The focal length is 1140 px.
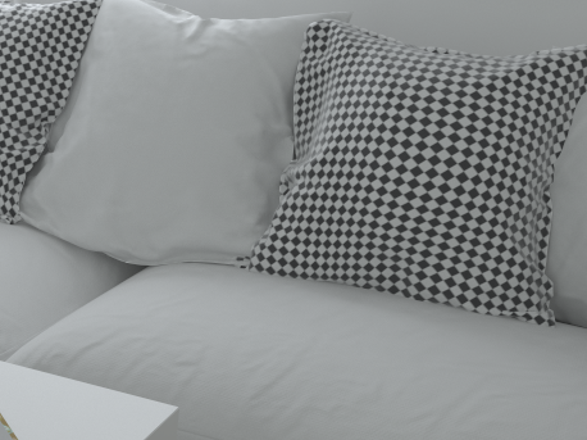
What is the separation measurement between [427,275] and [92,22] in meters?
0.88

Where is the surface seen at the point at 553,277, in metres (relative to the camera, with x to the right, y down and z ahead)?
(0.43, 0.09, 1.96)

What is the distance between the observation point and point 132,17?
2.21m

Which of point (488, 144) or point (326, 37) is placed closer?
point (488, 144)

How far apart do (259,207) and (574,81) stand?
22.9 inches

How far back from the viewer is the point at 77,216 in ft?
6.87

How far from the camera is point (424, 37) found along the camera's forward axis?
2445 millimetres

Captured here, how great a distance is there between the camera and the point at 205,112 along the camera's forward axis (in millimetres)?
2063

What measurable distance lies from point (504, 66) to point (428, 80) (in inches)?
5.2

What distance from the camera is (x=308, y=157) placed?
2.03m

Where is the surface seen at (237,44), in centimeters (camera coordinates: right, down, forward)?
(-10, -33, 213)

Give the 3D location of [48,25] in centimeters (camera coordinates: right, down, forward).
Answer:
(-50, -39, 225)

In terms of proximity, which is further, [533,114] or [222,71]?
[222,71]

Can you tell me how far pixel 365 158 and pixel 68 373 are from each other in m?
0.62

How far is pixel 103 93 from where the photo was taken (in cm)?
214

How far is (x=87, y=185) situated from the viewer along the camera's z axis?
2.08 m

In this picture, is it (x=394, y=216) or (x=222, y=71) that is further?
(x=222, y=71)

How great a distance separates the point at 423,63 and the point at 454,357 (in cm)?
57

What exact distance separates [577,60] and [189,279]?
760 mm

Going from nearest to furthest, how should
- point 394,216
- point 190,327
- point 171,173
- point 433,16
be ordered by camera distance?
point 190,327 → point 394,216 → point 171,173 → point 433,16

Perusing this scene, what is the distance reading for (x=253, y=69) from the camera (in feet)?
6.89

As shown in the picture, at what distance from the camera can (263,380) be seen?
162cm

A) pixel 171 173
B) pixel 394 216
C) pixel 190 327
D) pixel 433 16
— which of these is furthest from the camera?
pixel 433 16
